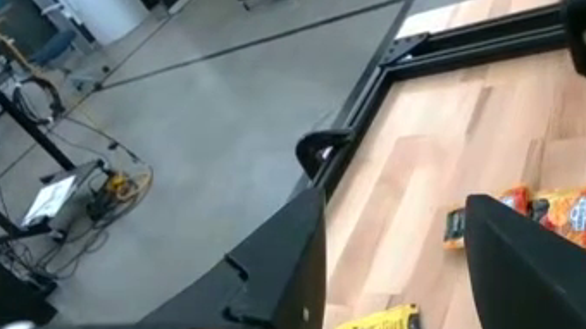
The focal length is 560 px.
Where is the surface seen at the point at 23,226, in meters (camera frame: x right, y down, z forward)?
(-1.359, 0.306, 3.017)

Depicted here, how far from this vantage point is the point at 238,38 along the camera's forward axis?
384.8cm

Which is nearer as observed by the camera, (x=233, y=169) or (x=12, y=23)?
(x=233, y=169)

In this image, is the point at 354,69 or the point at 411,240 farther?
the point at 354,69

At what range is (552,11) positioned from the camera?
59.6 centimetres

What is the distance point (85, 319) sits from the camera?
2320mm

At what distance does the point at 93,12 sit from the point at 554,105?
558.0cm

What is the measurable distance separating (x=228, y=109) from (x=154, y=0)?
2.957 meters

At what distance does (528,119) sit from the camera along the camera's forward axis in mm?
519

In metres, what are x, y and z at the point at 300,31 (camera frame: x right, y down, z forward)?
(0.052, -0.805, 3.343)

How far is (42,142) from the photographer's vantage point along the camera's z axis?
3204 mm

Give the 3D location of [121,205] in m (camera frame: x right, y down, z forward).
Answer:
(-0.849, 0.200, 2.924)

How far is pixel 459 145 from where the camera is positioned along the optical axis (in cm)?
55.2

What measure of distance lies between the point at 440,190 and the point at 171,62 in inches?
155.74

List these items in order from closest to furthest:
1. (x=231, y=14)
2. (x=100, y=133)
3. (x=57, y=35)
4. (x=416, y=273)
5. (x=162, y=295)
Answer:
(x=416, y=273) → (x=162, y=295) → (x=100, y=133) → (x=231, y=14) → (x=57, y=35)

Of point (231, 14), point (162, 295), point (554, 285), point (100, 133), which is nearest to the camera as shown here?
point (554, 285)

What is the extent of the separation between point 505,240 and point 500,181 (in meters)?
0.430

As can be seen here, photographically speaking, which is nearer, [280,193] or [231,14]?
[280,193]

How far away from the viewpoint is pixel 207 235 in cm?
226.5

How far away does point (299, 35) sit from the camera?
3.310 m

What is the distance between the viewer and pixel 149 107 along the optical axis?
381.1cm

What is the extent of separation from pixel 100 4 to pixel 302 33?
2979mm

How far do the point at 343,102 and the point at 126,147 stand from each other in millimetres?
1600
